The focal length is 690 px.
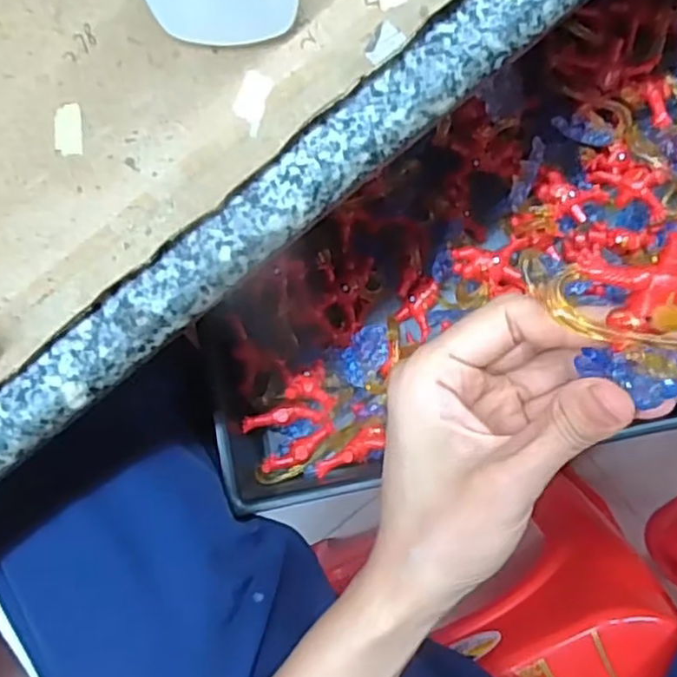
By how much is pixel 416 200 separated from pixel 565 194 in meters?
0.090

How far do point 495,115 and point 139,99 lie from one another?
0.738 feet

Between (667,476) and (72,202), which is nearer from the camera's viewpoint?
(72,202)

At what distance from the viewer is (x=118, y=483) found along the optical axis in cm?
31.6

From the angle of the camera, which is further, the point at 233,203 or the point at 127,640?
the point at 127,640

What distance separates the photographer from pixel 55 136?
0.707 feet

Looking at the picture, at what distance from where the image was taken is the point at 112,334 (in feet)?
0.716

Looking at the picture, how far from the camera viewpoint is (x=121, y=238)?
8.36 inches

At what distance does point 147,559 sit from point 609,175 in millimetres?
339

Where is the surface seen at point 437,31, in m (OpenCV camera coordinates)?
(0.031, -0.093, 0.220)

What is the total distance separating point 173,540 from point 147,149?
7.23 inches

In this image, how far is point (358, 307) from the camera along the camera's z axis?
0.447 meters

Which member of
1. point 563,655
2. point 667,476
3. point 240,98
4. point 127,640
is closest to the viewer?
point 240,98

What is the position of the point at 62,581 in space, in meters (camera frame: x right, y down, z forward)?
(-0.126, 0.112, 0.310)

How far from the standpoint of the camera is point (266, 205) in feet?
0.718

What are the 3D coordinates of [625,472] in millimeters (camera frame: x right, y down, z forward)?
(389, 185, 907)

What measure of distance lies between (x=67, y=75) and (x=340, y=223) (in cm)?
21.9

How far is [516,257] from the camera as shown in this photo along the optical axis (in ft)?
1.385

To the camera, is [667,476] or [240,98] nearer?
[240,98]

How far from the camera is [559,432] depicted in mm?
216

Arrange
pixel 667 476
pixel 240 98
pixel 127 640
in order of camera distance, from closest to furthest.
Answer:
pixel 240 98, pixel 127 640, pixel 667 476

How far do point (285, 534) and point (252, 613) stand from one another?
0.062m

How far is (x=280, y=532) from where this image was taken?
37.9cm
